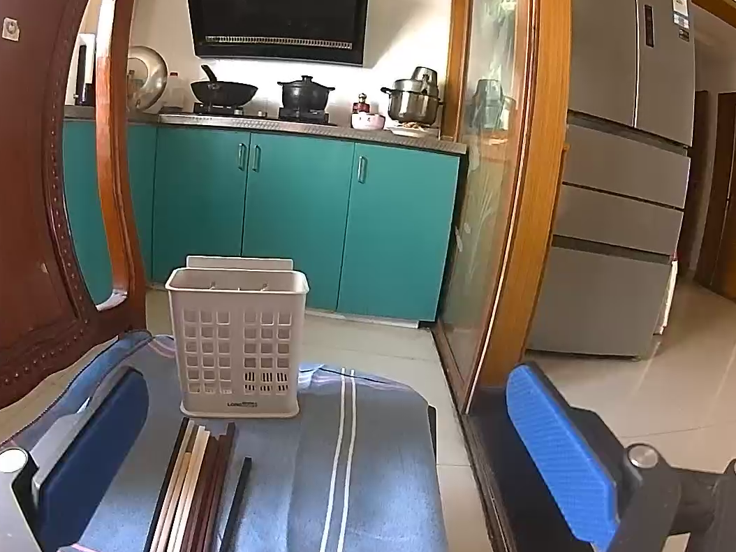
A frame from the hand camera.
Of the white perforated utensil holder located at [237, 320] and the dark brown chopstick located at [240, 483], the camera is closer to the dark brown chopstick.
